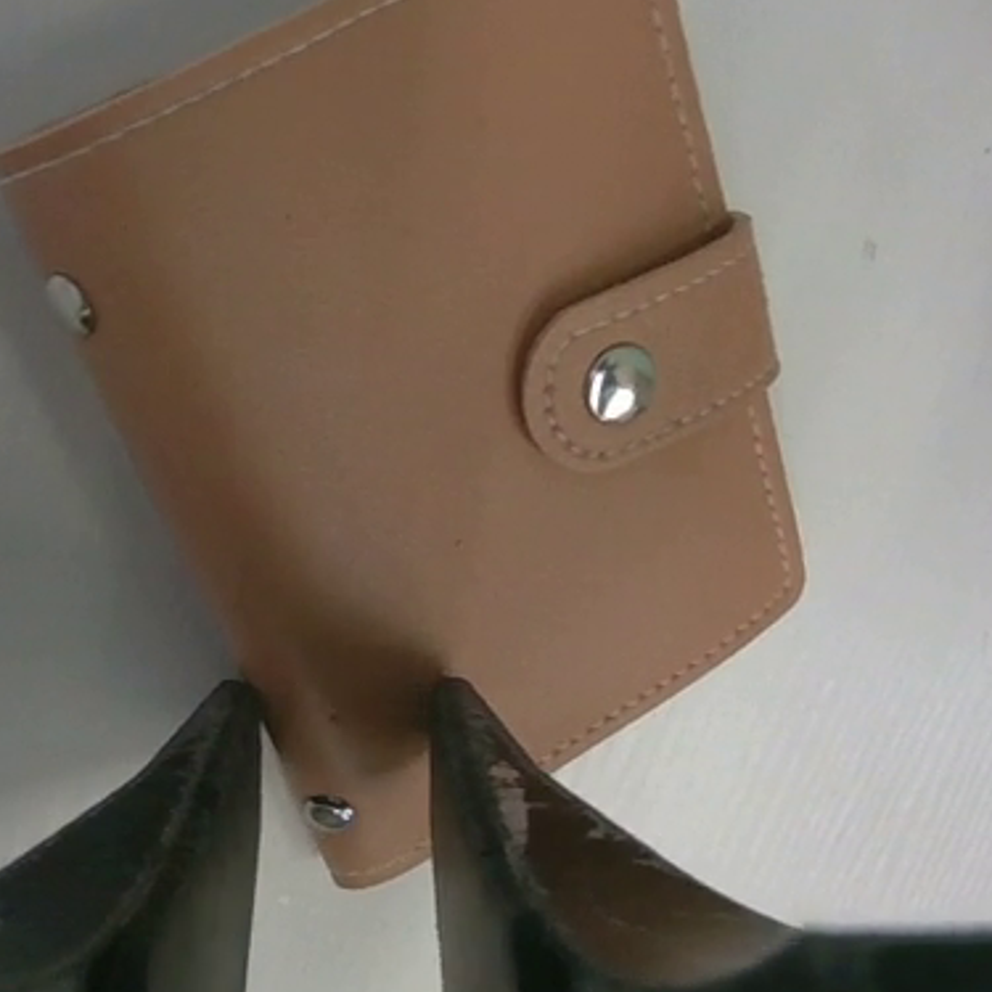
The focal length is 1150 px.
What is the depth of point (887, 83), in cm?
16.0
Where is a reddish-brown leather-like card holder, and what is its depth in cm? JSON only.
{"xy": [390, 231], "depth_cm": 11.9}
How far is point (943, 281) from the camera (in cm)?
17.5
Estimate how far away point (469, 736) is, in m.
0.119
